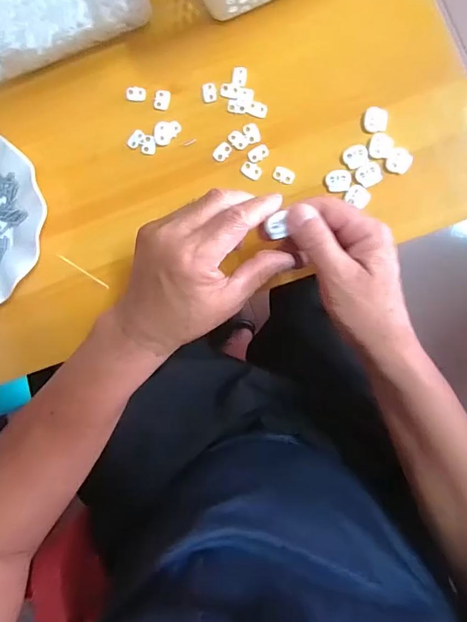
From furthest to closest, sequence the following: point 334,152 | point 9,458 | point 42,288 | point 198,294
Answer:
1. point 42,288
2. point 334,152
3. point 9,458
4. point 198,294

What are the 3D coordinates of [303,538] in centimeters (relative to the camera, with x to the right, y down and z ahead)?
(5.2, 15.7, 33.8)

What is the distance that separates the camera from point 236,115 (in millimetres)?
377

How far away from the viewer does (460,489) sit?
318mm

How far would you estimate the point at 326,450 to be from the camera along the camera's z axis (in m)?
0.445

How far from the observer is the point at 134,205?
40.9cm

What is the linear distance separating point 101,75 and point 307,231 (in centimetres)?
28.2

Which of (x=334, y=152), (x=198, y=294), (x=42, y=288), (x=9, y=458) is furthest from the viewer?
(x=42, y=288)

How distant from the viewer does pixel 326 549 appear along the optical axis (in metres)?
0.333

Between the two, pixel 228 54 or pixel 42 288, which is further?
pixel 42 288

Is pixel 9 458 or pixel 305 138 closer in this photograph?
pixel 9 458

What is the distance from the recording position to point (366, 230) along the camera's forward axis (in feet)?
0.954

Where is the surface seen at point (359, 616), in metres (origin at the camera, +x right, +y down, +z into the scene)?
(0.072, 0.167, 0.273)

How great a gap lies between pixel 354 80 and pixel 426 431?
0.299 m

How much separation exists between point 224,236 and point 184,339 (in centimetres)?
8.3

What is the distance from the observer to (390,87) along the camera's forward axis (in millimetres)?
347

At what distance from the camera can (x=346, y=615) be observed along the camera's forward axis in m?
0.273

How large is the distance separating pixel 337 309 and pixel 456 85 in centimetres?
23.5

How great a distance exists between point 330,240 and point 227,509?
22.3 centimetres

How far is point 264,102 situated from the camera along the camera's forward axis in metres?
0.370

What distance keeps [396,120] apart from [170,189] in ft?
0.727

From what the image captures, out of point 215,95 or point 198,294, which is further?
point 215,95

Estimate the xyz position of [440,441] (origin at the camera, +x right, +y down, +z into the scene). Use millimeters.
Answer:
(146, 86, 313)
